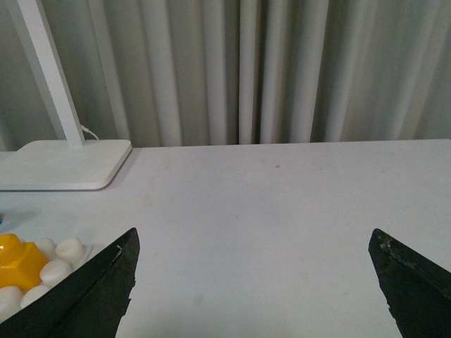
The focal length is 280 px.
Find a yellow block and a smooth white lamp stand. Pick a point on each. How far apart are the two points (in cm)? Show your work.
Yellow block: at (22, 260), depth ≈ 25.8 cm
Smooth white lamp stand: at (74, 163), depth ≈ 48.2 cm
Difference in the image plane ≈ 12.2 cm
Depth difference = 48.2 - 25.8 = 22.4 cm
Straight-line distance = sqrt(difference in the image plane^2 + depth difference^2) = sqrt(12.2^2 + 22.4^2) = 25.5 cm
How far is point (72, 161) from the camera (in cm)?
49.0
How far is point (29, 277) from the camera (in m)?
0.265
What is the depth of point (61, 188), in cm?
43.5
